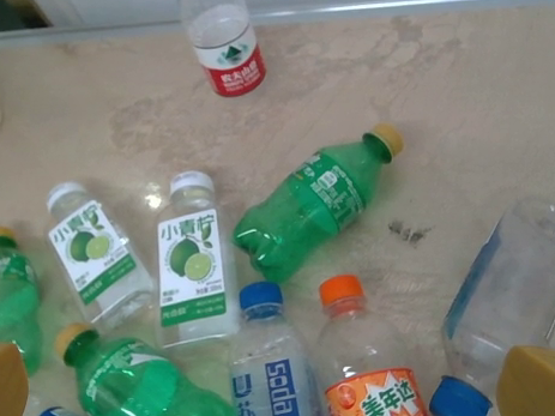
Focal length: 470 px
Reading the photo row by row from the bottom, which of the soda bottle located at column 514, row 293 or the green bottle located at column 320, row 199 would you reach first?
A. the green bottle
B. the soda bottle
B
If someone at the camera is told to take the leftmost of the two, which do they pick, the orange label located at column 378, row 415 or the soda bottle located at column 514, row 293?
A. the soda bottle
B. the orange label
B
To wedge a folded napkin into the gap between the soda bottle located at column 514, row 293 and the green bottle located at column 320, row 199, which side of the soda bottle located at column 514, row 293 should it go against, from the camera's view: left or right?
A. right
B. left
B
After rotating the image 180 degrees, would the soda bottle located at column 514, row 293 be shown higher than the orange label located at column 378, row 415?
A. no
B. yes
A
If a crop mistakenly cut the orange label located at column 378, row 415 out of the photo, which half was removed, right or left?
A. right
B. left
A
